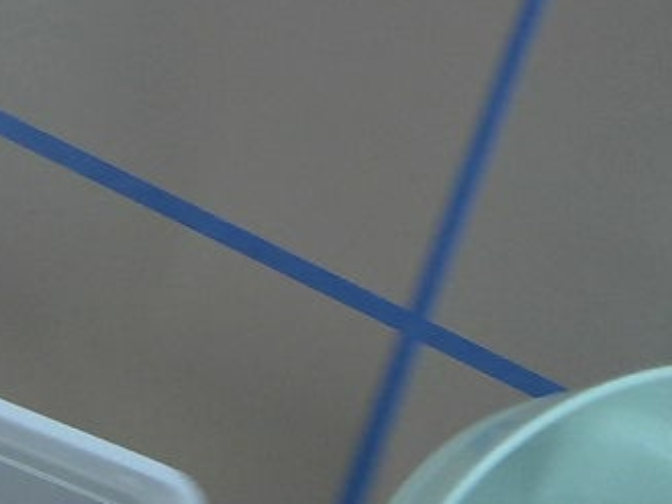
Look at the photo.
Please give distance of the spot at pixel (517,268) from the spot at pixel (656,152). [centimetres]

9.1 centimeters.

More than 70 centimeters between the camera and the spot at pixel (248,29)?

No.

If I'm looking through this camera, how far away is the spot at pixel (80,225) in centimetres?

38.3 centimeters.

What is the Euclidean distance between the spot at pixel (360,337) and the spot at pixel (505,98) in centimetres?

13.1 centimeters.

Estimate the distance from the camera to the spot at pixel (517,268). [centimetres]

41.8 centimeters.

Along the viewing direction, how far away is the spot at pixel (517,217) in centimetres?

42.4 centimeters.

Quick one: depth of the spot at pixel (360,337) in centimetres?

39.7 centimeters.

